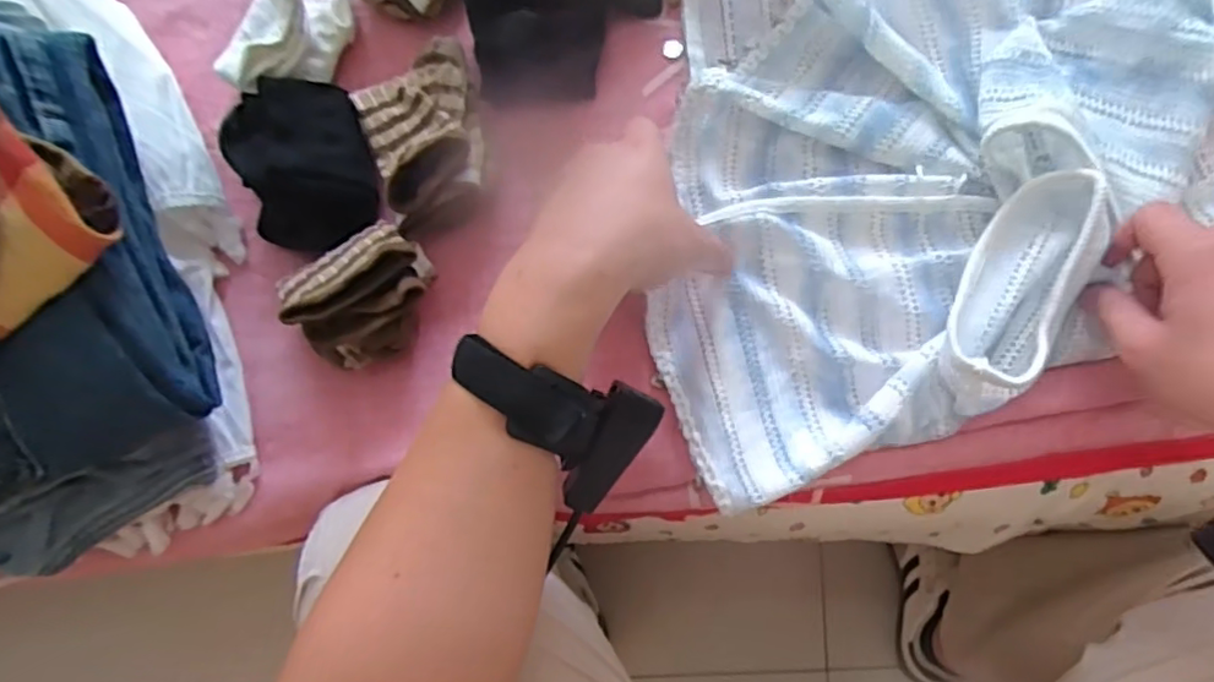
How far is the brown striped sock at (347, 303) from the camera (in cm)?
43.3
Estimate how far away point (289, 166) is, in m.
0.44
